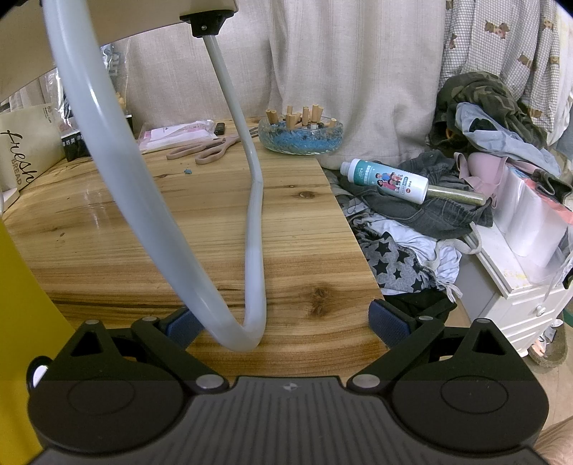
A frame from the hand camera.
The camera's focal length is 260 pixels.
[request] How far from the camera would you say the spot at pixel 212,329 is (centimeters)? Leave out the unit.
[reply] 8.6
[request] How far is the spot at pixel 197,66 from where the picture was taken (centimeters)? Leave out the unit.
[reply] 50.0
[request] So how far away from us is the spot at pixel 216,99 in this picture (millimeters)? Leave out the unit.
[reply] 564
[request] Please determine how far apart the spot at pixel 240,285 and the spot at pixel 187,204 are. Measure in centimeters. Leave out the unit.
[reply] 13.6
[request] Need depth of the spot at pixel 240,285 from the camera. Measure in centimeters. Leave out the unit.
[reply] 18.4
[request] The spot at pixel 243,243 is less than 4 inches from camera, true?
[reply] No.
